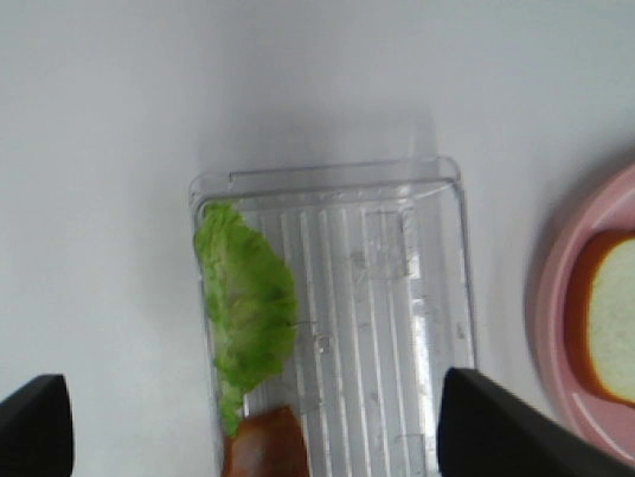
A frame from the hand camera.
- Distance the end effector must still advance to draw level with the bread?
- approx. 18.3cm
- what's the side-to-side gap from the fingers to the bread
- right 19.0cm
